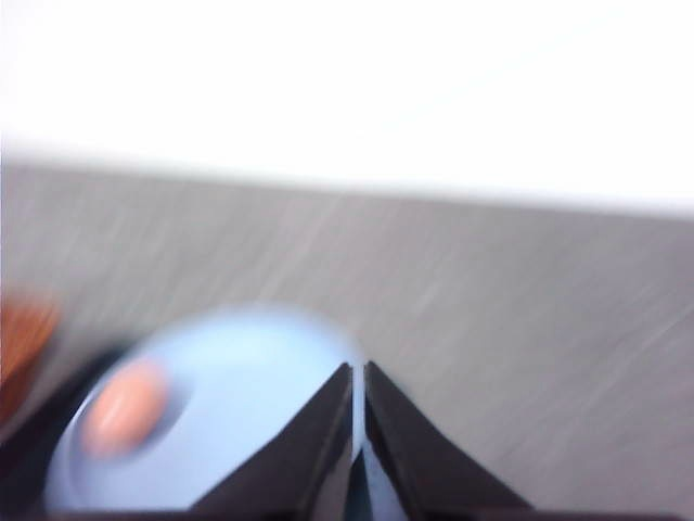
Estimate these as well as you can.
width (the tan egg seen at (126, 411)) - 4 cm.
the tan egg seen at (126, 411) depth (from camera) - 32 cm.
